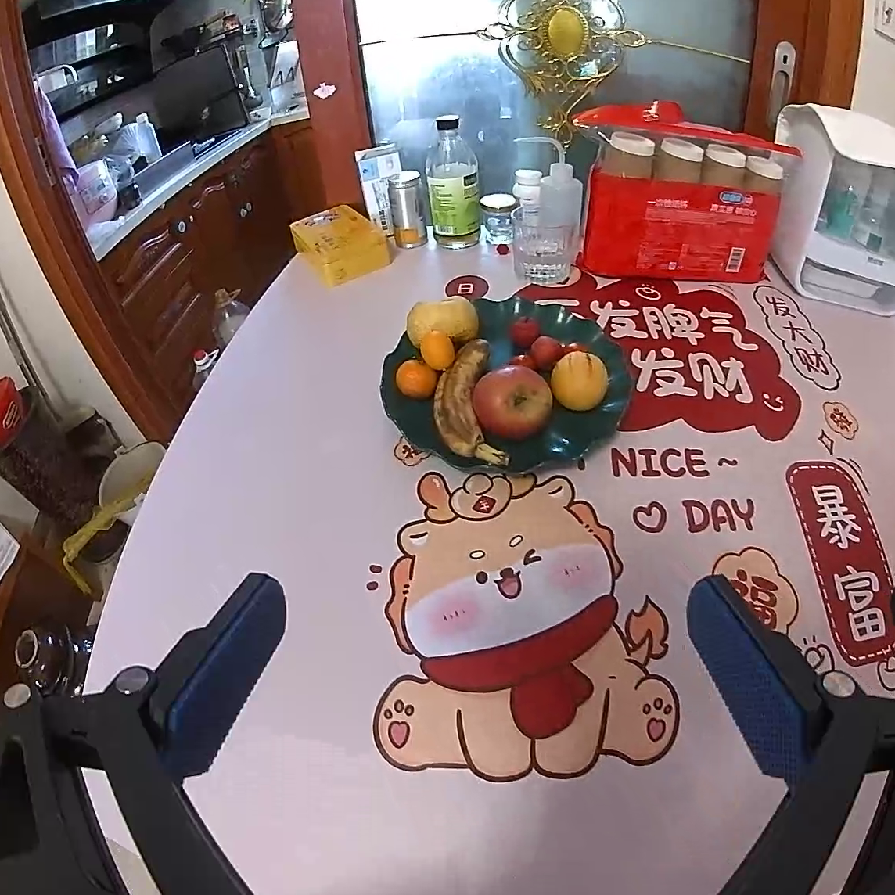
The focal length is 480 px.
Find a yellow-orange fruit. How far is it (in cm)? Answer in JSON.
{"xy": [580, 377], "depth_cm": 41.6}
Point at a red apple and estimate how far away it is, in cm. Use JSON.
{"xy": [512, 400], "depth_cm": 39.4}
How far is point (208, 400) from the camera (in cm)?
49.7
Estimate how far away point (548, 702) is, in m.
0.29
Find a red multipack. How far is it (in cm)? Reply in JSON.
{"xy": [681, 218], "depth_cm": 52.7}
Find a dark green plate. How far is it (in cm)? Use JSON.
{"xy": [577, 445], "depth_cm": 40.9}
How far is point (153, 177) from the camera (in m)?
1.10
